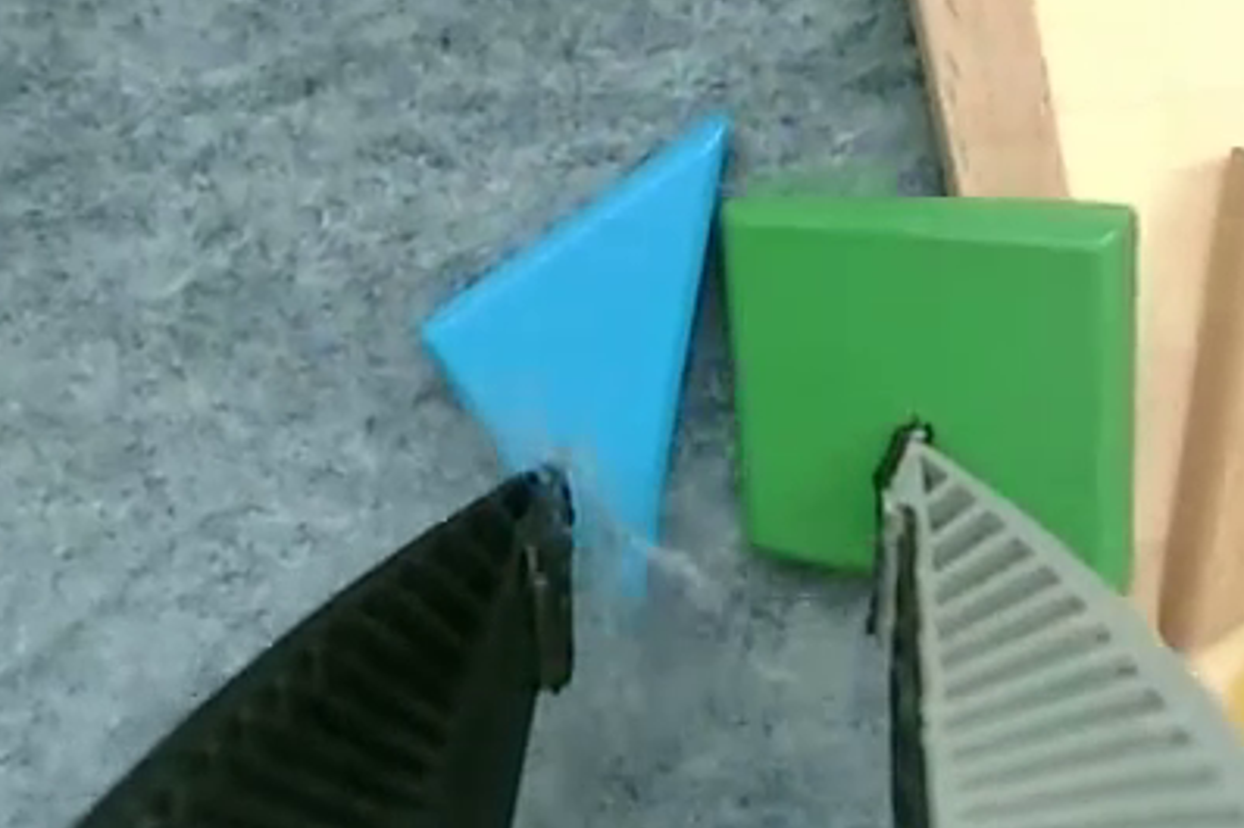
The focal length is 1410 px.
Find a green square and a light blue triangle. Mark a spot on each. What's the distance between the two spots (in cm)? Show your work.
Green square: at (929, 364), depth ≈ 12.2 cm
Light blue triangle: at (589, 329), depth ≈ 12.9 cm
Offset in the image plane ≈ 3.0 cm
Depth offset = 12.9 − 12.2 = 0.7 cm
Distance = √(offset in the image plane² + depth offset²) = √(3.0² + 0.7²) = 3.1 cm
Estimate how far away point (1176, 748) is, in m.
0.082
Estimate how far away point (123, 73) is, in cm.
13.4
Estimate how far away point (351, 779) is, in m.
0.093
